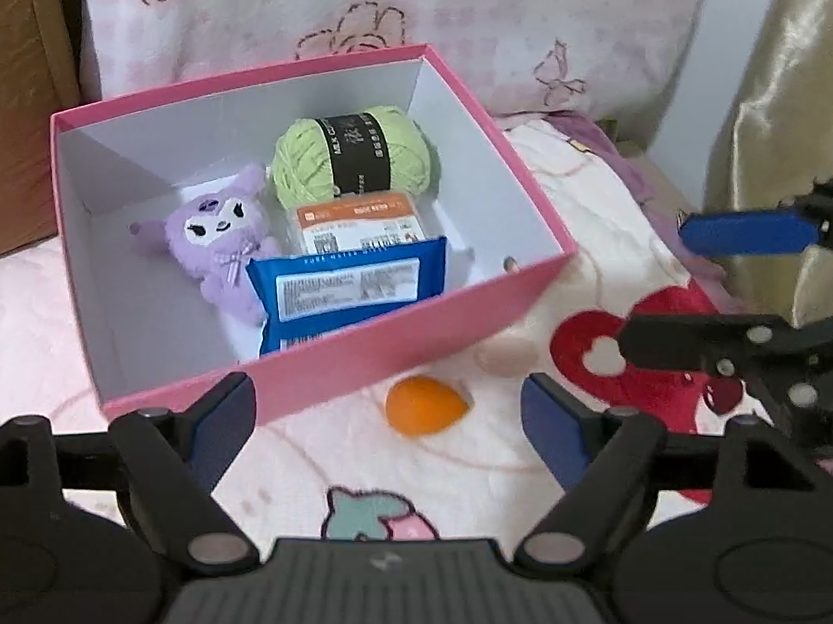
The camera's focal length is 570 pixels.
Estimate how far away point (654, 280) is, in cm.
46.2
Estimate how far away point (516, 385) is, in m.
0.397
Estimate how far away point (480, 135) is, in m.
0.402
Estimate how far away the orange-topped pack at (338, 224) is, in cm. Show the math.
Real size ≈ 8.6 cm
Edges: (296, 230), (418, 213)
Apparent size = √((418 − 296)² + (230 − 213)²) = 123 px
Distance from the camera = focal length × real size ÷ apparent size = 570 × 8.6 ÷ 123 = 39.9 cm
